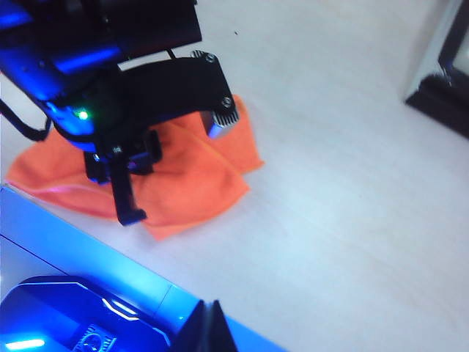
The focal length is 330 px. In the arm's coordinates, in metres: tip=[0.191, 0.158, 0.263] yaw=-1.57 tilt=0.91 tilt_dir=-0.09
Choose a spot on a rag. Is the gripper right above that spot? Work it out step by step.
Rag: pixel (190, 182)
Spot straight below the gripper: (201, 299)
Gap right in the picture ≈ -0.018 m
Gap up in the picture ≈ 0.109 m
Picture right, in the arm's axes = (cos(yaw), sin(yaw)) = (cos(-1.57), sin(-1.57)) = (0.001, -1.000)
Picture up, in the arm's axes = (-sin(yaw), cos(yaw)) = (1.000, 0.001)
Move = gap right × picture right + gap up × picture up = -0.018 × (0.001, -1.000) + 0.109 × (1.000, 0.001) = (0.109, 0.018) m
Goal = tip + move = (0.191, 0.158) + (0.109, 0.018) = (0.300, 0.176) m
Distance to move = √(0.109² + 0.018²) = 0.110 m
Lined up (within 0.02 m)? 0.110 ≥ 0.02, so no
